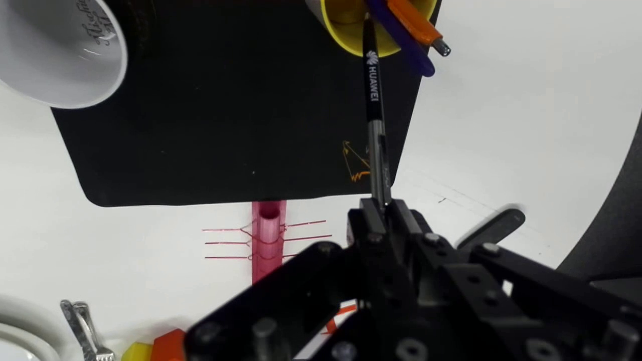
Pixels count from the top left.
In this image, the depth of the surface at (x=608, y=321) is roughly 3.8 inches.
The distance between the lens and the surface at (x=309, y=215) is 20.3 inches.
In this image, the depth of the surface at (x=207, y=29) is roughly 13.2 inches.
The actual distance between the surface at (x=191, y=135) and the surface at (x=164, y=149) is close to 1.4 inches.
